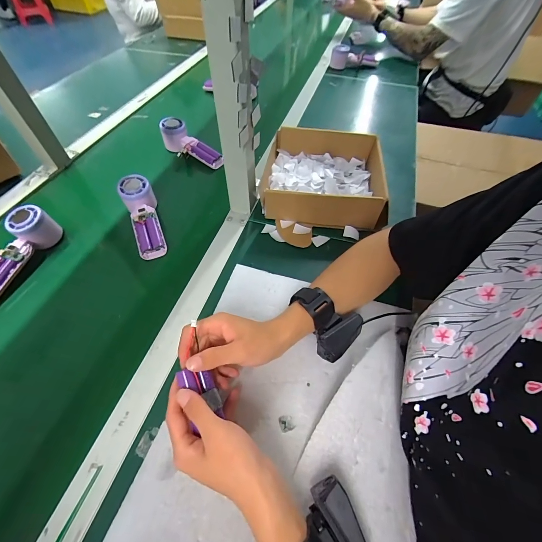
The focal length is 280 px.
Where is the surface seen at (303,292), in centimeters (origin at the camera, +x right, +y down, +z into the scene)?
(4.2, 2.8, 36.5)

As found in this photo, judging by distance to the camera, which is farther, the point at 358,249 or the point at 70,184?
the point at 70,184

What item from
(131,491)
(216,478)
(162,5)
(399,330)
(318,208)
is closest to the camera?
(216,478)

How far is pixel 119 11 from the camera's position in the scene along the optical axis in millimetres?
1265

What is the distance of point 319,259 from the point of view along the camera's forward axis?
0.466 m

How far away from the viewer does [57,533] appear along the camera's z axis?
0.272 metres

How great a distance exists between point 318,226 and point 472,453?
38.1cm

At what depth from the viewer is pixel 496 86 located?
1042mm

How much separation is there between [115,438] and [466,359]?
0.373 meters

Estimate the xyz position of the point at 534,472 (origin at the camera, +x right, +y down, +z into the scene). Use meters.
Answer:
(0.153, 0.117, 0.161)

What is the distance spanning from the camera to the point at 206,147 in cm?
61.7

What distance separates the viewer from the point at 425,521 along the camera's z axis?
9.84 inches

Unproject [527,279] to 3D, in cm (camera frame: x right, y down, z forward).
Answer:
(19.5, 0.7, 21.0)

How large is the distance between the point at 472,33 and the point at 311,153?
856 millimetres

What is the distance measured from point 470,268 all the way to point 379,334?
166 millimetres

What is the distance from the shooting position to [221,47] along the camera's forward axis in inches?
12.36

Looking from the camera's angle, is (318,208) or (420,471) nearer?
(420,471)

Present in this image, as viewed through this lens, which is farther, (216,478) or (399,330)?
(399,330)

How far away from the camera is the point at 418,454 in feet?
0.868

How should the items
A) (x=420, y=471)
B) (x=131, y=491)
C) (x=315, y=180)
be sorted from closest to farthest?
(x=420, y=471) < (x=131, y=491) < (x=315, y=180)

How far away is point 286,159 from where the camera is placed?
0.578 m

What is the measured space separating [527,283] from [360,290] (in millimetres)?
194

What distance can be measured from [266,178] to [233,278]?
0.227 metres
